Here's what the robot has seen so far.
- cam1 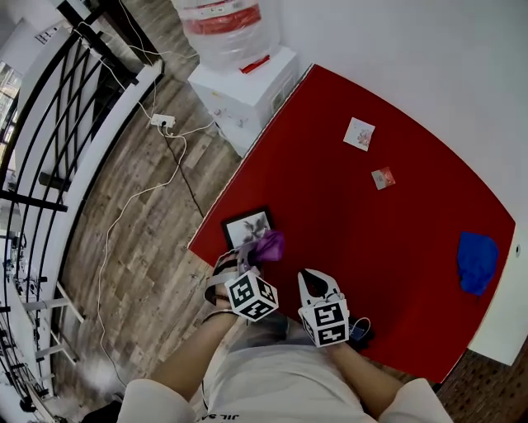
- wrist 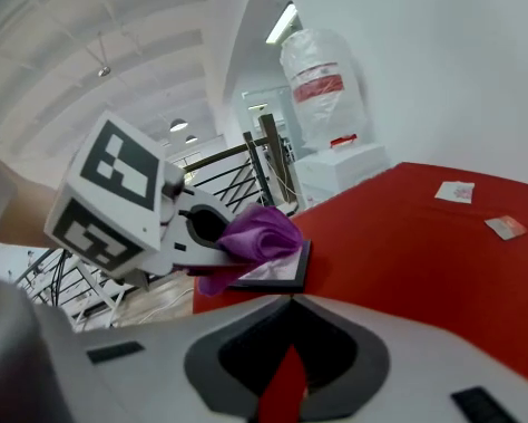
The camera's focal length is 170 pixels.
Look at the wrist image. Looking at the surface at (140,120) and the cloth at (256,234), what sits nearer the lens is the cloth at (256,234).
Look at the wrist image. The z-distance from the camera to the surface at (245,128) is 147.1 inches.
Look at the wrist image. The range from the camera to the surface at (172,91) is 147.1 inches.
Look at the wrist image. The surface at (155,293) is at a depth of 69.2 inches.
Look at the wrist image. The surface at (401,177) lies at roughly 16.5 inches from the camera.
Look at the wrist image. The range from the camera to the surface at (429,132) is 14.7 inches.
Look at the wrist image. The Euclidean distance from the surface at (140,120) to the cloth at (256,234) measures 228.6 inches.
